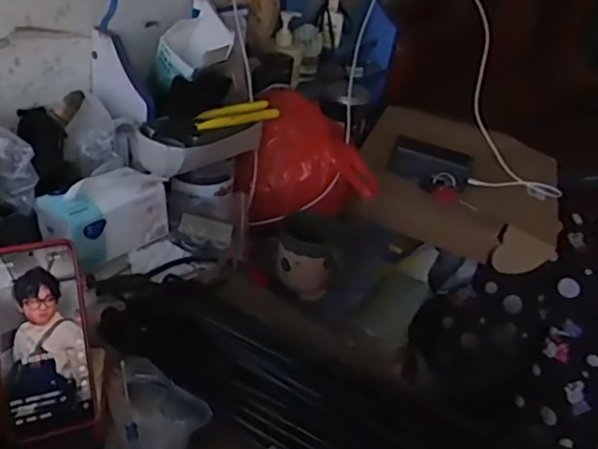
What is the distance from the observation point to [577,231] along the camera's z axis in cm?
133.0

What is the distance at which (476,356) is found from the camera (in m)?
1.406

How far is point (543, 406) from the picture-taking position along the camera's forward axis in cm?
140.1

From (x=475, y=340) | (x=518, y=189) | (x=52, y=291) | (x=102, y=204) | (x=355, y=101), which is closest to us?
(x=52, y=291)

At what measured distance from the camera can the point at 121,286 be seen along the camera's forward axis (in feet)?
2.522

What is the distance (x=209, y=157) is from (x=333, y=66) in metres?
0.506

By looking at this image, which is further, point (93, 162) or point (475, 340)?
point (475, 340)

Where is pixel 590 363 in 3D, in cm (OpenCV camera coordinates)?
(56.6, 26.9, 131.6)

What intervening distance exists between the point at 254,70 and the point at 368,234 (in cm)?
37.0

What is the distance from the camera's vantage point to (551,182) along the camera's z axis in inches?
43.99

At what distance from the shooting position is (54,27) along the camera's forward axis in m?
0.818

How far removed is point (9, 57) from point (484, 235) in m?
0.770

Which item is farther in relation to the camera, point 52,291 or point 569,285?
point 569,285

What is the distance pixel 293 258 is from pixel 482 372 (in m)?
0.734

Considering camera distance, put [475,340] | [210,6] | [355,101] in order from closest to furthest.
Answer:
1. [210,6]
2. [355,101]
3. [475,340]

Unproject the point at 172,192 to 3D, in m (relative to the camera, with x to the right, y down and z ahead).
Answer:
(-0.184, -0.047, 0.884)

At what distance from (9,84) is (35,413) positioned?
19.12 inches

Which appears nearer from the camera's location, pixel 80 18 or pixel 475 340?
pixel 80 18

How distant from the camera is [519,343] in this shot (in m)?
1.366

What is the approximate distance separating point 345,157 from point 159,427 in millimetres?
516

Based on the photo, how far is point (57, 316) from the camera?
52.8 centimetres

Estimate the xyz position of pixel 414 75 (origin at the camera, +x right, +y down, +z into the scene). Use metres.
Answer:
(0.299, -0.391, 1.625)

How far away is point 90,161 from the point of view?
82.5 cm
